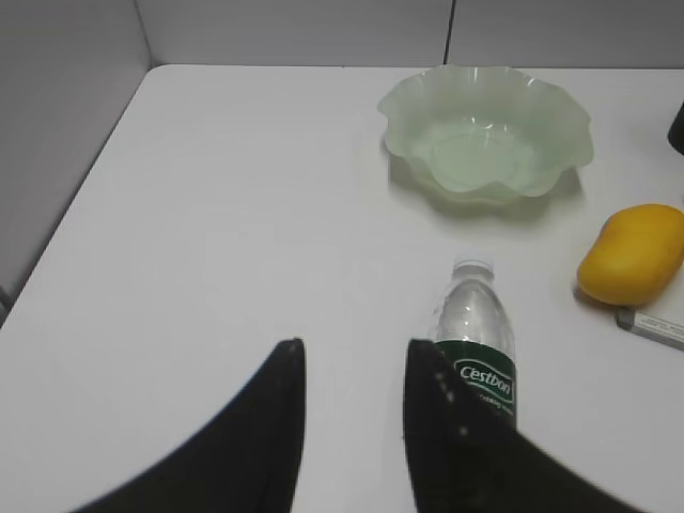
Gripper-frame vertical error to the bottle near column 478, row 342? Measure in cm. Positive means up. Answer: -11.6
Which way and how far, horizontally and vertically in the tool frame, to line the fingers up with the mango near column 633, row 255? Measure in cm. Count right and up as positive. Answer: [21.7, -8.2]
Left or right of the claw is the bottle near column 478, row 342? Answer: right
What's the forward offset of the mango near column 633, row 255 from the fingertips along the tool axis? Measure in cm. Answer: 27.4
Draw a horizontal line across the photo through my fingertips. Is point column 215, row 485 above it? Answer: no
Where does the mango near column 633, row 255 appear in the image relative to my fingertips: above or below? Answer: above
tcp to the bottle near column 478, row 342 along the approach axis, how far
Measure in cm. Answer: 20.5
